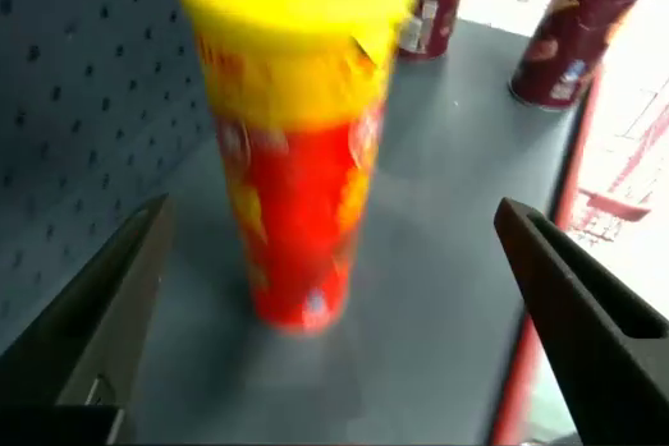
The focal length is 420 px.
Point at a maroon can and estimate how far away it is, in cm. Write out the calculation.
Pixel: (583, 18)
Edges: (539, 23), (600, 58)
Size in pixels = sqrt((600 - 539)^2 + (58 - 23)^2) = 70 px
Real size: about 6.0 cm
Depth = focal length * real size / size in pixels = 420 * 6.0 / 70 = 36.0 cm
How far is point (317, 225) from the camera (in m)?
0.189
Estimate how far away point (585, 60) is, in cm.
35.7
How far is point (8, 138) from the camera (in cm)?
23.4
